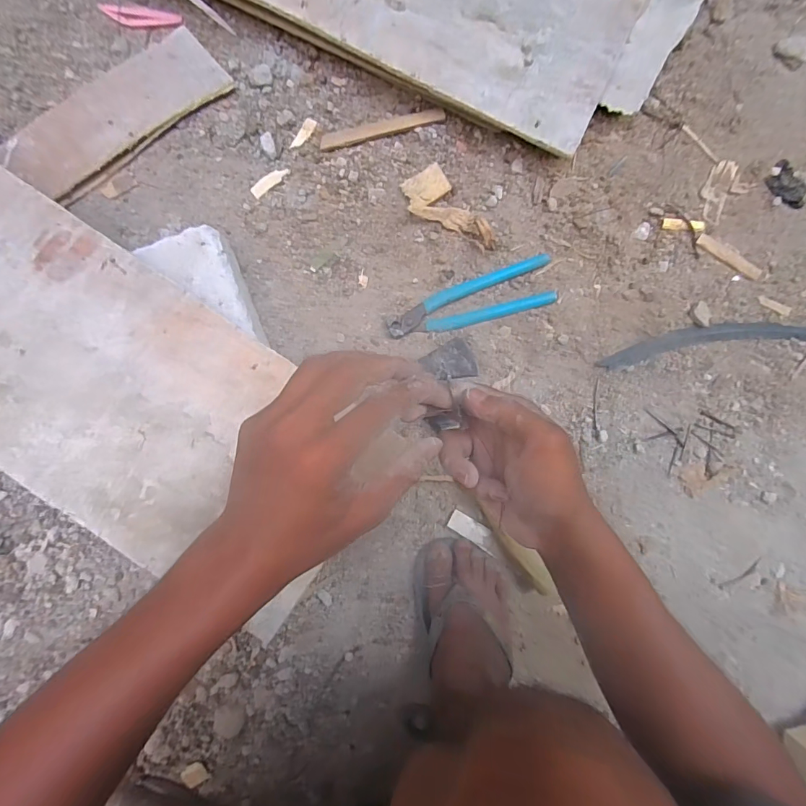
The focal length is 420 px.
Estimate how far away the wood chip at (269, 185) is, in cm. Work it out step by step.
Edges: (252, 195), (288, 168)
Real size across the line of sight: about 5.7 cm
Size in the image = sqrt((288 - 252)^2 + (195 - 168)^2) = 45 px
Depth = focal length * real size / size in the image = 420 * 5.7 / 45 = 53.2 cm
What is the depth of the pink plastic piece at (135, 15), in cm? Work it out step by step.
Edges: (99, 9), (182, 19)
Real size across the line of sight: about 10.8 cm
Size in the image = sqrt((182 - 99)^2 + (19 - 9)^2) = 84 px
Depth = focal length * real size / size in the image = 420 * 10.8 / 84 = 54.0 cm
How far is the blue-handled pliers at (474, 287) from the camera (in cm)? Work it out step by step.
Edges: (392, 337), (552, 291)
Real size across the line of sight: about 21.2 cm
Size in the image = sqrt((552 - 392)^2 + (337 - 291)^2) = 166 px
Depth = focal length * real size / size in the image = 420 * 21.2 / 166 = 53.6 cm
